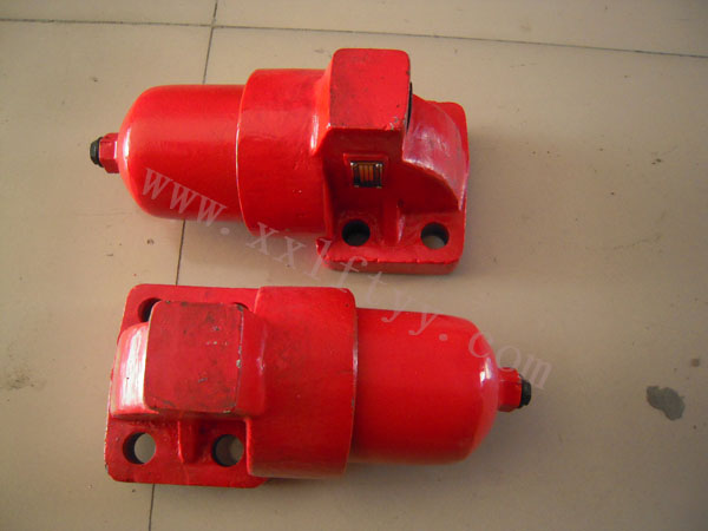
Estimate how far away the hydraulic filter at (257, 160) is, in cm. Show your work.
Edge pixels: (90, 147), (468, 165)
Real span ≈ 22.5 cm
Span in pixels = √((468 − 90)² + (165 − 147)²) = 378 px
Focal length ≈ 570 px
Distance = focal length × real span ÷ span in pixels = 570 × 22.5 ÷ 378 = 33.9 cm
